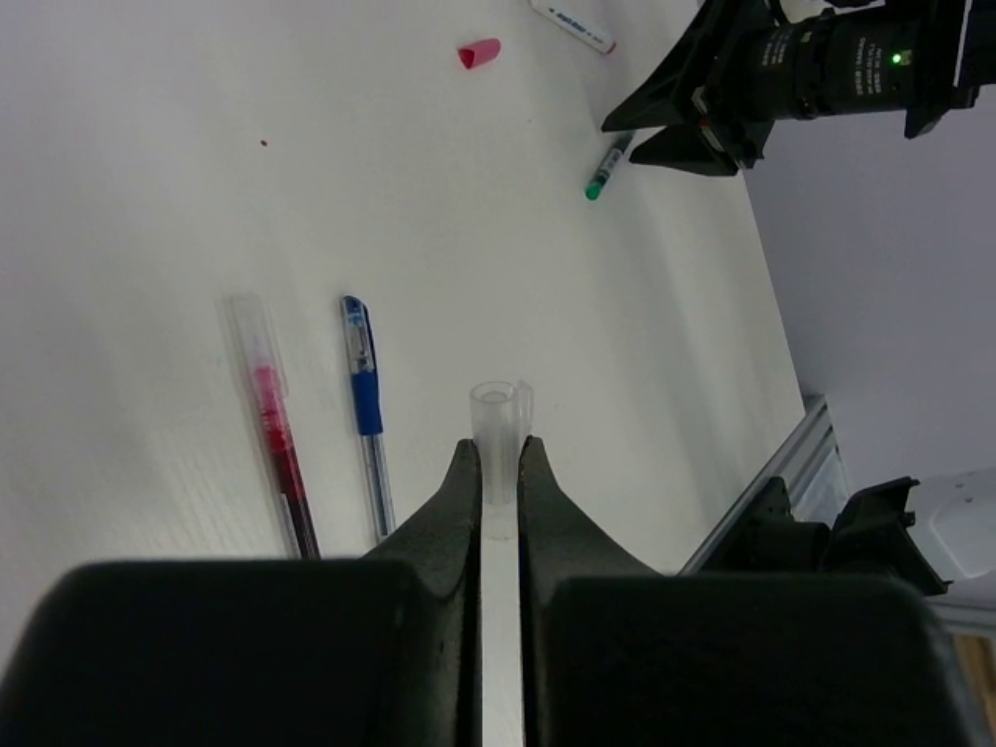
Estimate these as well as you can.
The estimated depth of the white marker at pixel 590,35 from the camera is 47.5 cm.
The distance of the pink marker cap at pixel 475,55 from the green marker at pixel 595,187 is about 13.0 cm.
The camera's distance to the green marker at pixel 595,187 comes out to 45.1 cm.
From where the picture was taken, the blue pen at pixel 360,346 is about 28.6 cm away.
